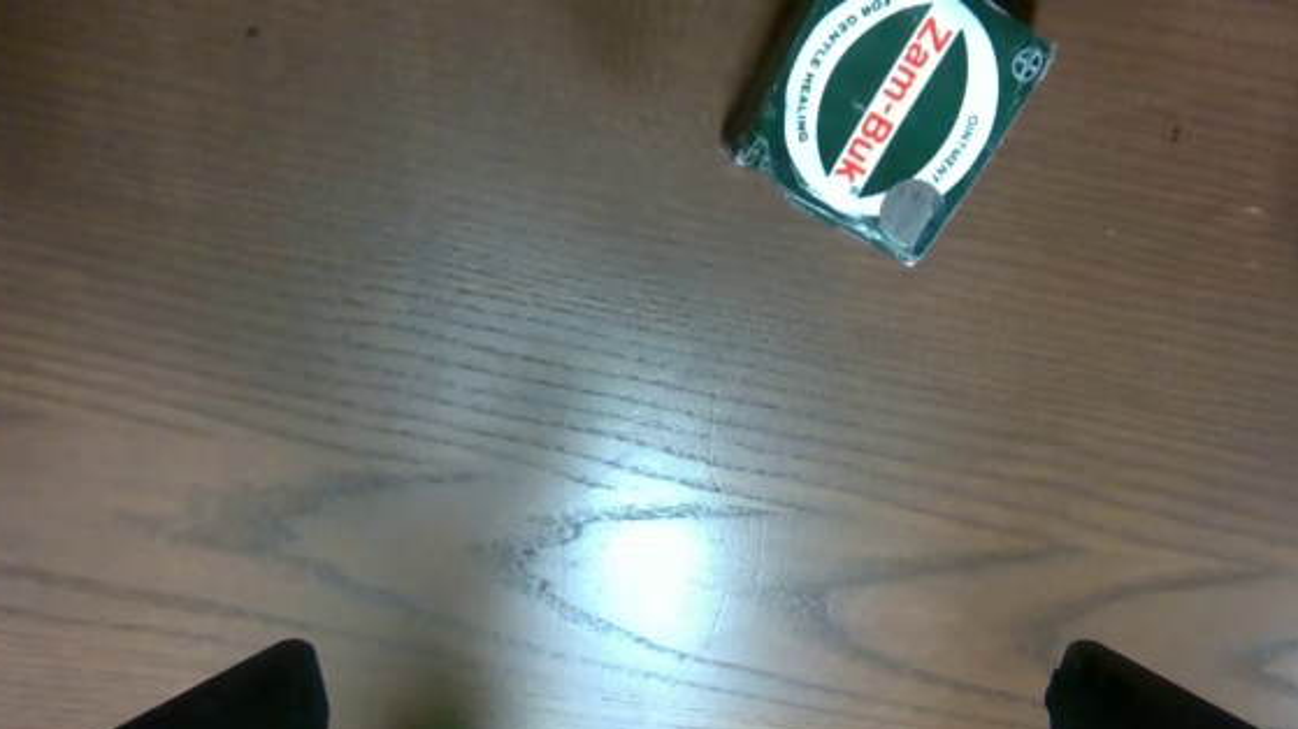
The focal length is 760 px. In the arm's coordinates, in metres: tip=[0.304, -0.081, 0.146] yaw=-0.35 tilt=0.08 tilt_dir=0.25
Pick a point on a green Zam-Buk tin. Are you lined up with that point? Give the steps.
Green Zam-Buk tin: at (874, 124)
Spot straight below the gripper: (649, 325)
Gap right in the image ≈ 0.057 m
Gap up in the image ≈ 0.062 m
Image right, in the arm's axes = (cos(yaw), sin(yaw)) = (cos(-0.35), sin(-0.35)) = (0.939, -0.343)
Image up, in the arm's axes = (-sin(yaw), cos(yaw)) = (0.343, 0.939)
Move = gap right · image right + gap up · image up = 0.057 · (0.939, -0.343) + 0.062 · (0.343, 0.939) = (0.075, 0.039) m
Goal = tip + move = (0.304, -0.081) + (0.075, 0.039) = (0.379, -0.042) m
Length of the move = √(0.075² + 0.039²) = 0.085 m
Lined up (within 0.02 m)? 0.085 ≥ 0.02, so no
